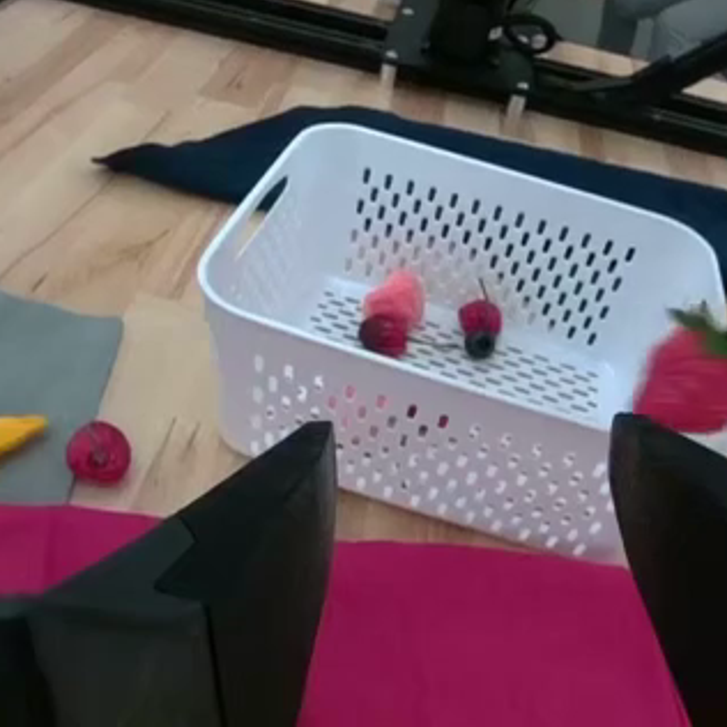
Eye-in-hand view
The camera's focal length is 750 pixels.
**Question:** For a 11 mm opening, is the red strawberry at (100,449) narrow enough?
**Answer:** No

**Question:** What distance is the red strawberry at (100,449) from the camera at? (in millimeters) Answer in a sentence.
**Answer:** The red strawberry at (100,449) appears at a camera distance of 279 mm.

